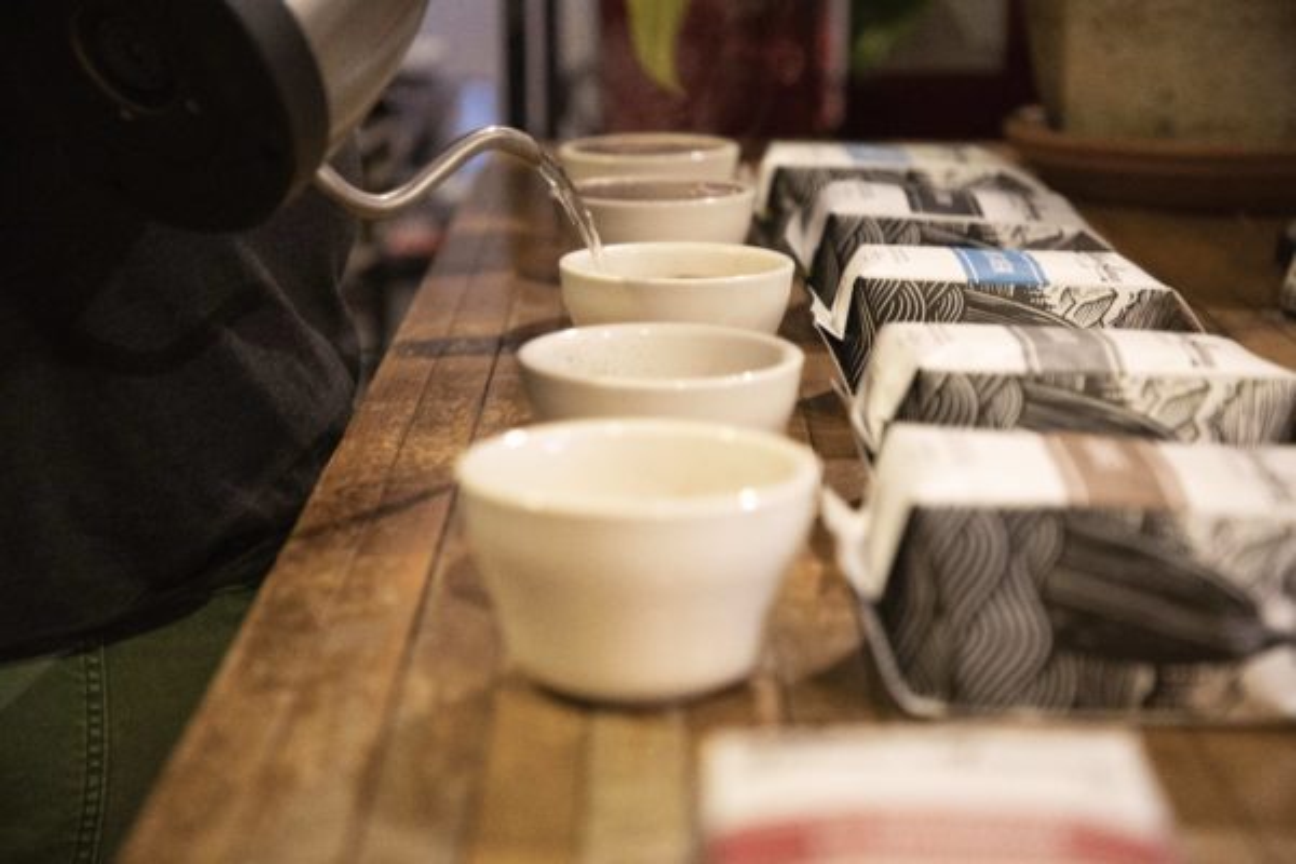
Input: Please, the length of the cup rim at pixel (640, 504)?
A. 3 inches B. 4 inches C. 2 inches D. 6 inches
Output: B
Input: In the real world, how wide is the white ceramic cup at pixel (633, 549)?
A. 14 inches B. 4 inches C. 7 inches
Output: B
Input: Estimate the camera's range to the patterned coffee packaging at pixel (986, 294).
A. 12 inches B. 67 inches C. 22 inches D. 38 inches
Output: D
